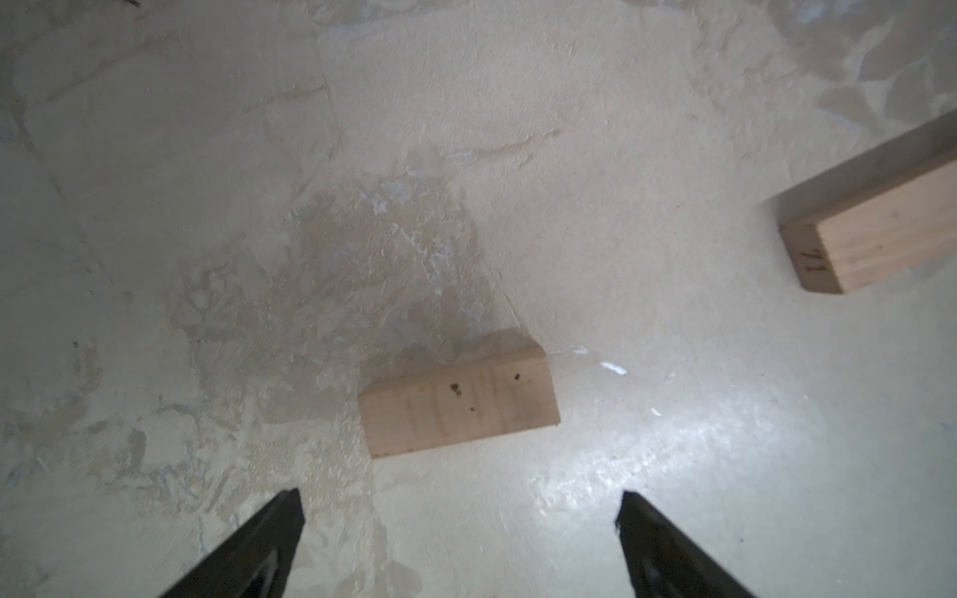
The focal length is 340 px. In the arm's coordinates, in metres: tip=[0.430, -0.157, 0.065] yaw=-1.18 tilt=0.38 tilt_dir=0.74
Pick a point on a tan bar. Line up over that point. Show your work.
Tan bar: pixel (459, 401)
Where the gripper would land: (468, 422)
Error right in the picture ≈ -0.003 m
Error up in the picture ≈ 0.008 m
Picture right, in the arm's axes = (cos(yaw), sin(yaw)) = (cos(-1.18), sin(-1.18)) = (0.381, -0.925)
Picture up, in the arm's axes = (-sin(yaw), cos(yaw)) = (0.925, 0.381)
Move = error right × picture right + error up × picture up = -0.003 × (0.381, -0.925) + 0.008 × (0.925, 0.381) = (0.006, 0.006) m
New position = tip + move = (0.430, -0.157) + (0.006, 0.006) = (0.436, -0.151) m
Length of the move = √(0.006² + 0.006²) = 0.008 m
Lined up before moving (within 0.02 m)? 0.008 < 0.02, so yes
